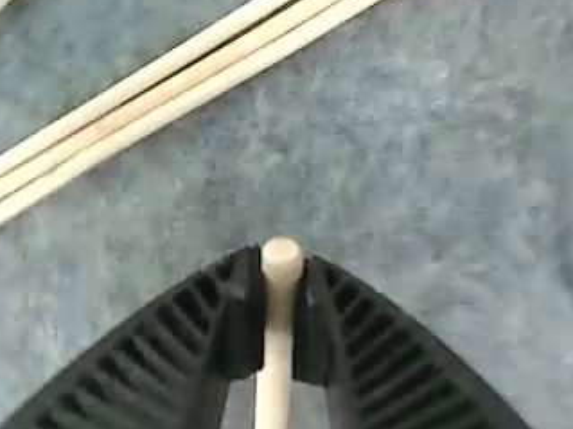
(1) Next, the distance between pixel x=523, y=225 and pixel x=489, y=110. Measure in centimeters.
Solution: 3.3 cm.
(2) What's the z-distance of pixel x=214, y=56 from the camera in centimeters?
Solution: 24.1 cm.
(3) How far do you reckon pixel x=272, y=74 is from pixel x=440, y=18 in centimeters?
Solution: 5.2 cm.
(4) 51 cm — is pixel x=489, y=110 closer than that to the camera? Reply YES or NO.
Solution: YES.
(5) Next: pixel x=523, y=225 or pixel x=370, y=338, which is closer to the camera?
Solution: Pixel x=370, y=338.
(6) What distance is there between pixel x=370, y=338 and pixel x=246, y=401 in centimeters?
Solution: 14.3 cm.
(7) Does the gap between the lens and pixel x=440, y=18 exceed 52 cm? Reply YES or NO.
Solution: NO.
(8) Depth reading at pixel x=246, y=401 in centimeters?
Solution: 25.4 cm.
